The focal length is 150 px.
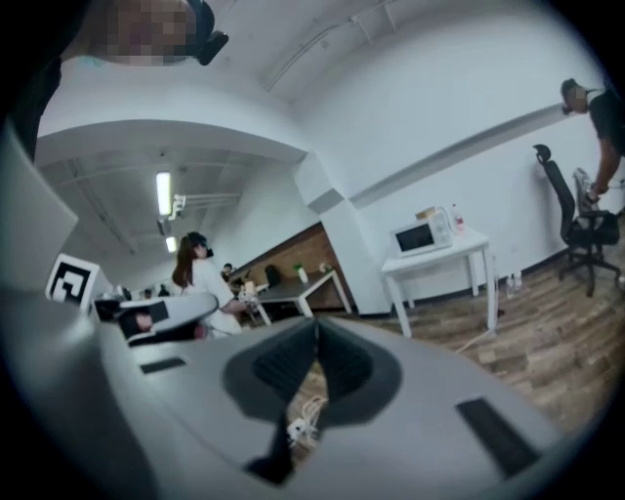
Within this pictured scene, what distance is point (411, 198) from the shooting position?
1301 millimetres

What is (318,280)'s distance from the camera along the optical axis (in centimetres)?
177.6

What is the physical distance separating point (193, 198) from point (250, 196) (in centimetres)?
120.7

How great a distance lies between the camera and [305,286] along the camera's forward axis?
1738 mm

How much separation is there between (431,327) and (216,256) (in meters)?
6.082

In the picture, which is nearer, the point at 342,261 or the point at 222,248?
the point at 342,261

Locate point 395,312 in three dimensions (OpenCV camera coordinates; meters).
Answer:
(0.963, 0.820, 1.560)

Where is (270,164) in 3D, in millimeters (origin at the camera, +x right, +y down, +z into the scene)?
(-774, -1348, 2194)

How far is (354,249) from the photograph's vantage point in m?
1.618

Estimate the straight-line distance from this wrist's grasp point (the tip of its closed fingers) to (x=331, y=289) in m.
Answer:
2.215

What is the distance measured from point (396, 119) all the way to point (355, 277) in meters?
1.750

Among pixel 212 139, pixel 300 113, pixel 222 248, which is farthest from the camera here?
pixel 222 248

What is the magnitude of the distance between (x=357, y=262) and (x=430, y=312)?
0.982 metres

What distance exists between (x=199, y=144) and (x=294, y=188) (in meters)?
1.357

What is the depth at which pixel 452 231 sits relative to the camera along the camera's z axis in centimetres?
95.7

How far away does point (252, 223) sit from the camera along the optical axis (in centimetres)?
283.3

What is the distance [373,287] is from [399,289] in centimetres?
34.0

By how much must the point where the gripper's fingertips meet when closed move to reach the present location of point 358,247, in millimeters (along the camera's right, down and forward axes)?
(475, -31, 1477)

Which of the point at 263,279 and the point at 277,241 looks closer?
the point at 277,241

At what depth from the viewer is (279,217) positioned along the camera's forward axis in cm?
232.5

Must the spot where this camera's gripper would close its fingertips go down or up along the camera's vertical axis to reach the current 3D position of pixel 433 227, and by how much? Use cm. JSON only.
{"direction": "up", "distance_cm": 18.2}

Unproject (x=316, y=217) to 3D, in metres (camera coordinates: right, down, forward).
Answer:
(0.004, -0.376, 1.918)

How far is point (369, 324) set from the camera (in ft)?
5.215

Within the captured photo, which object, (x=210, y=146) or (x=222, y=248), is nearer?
(x=210, y=146)

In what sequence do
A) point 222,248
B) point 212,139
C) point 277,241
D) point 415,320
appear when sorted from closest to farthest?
point 212,139 → point 415,320 → point 277,241 → point 222,248

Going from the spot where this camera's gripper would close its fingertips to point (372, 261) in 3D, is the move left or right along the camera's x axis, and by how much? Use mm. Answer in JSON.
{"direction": "right", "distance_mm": 616}

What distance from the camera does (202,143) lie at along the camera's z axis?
79.2 cm
